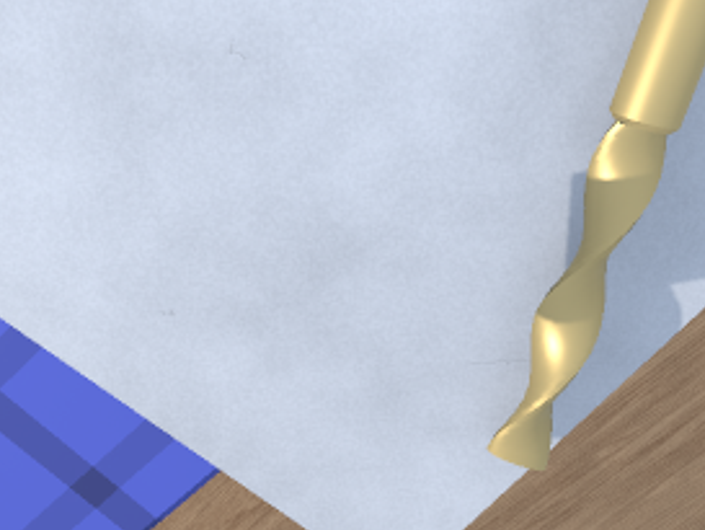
From the lens, point <584, 352> is about one hundred sixty-five millimetres away.
The camera depth at point <417, 371> is one hundred seventy-five millimetres.
Seen from the camera, point <213, 296> lies at a depth of one hundred sixty-seven millimetres.
